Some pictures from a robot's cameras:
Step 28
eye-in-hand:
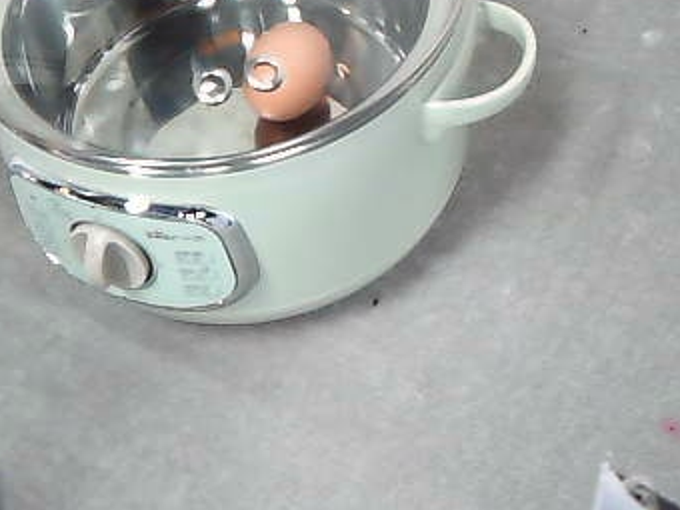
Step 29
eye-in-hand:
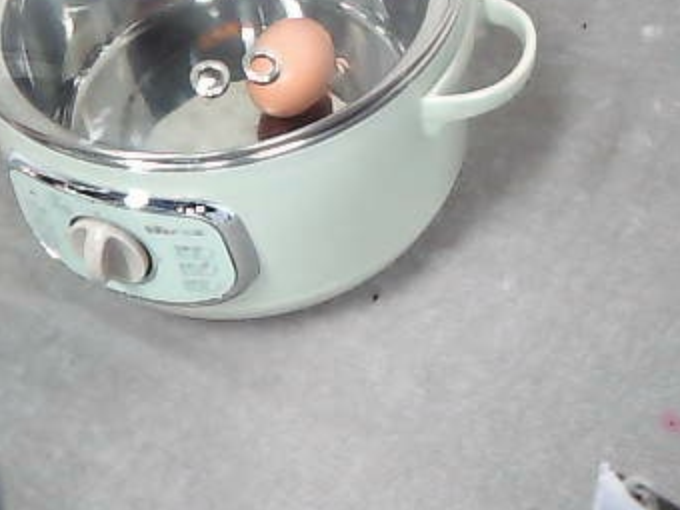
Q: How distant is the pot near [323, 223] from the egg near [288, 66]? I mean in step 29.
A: 3.2 inches
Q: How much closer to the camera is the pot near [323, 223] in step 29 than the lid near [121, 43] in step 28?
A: 3.5 inches
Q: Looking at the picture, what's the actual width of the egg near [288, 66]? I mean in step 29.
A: 1.8 inches
